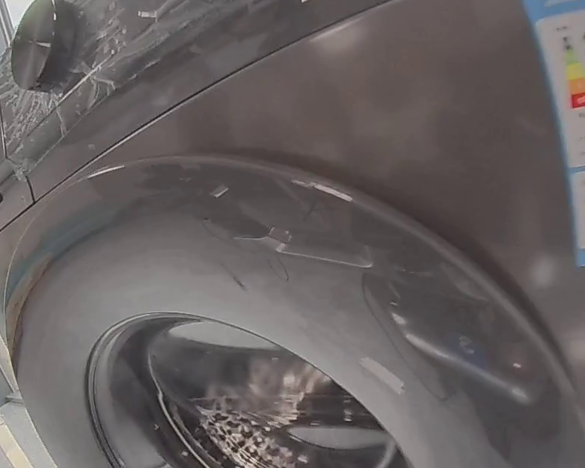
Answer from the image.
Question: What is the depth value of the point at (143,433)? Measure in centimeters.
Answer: 33.0

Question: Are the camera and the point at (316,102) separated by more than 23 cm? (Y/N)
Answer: N

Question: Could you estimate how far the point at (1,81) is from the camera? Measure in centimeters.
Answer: 23.9

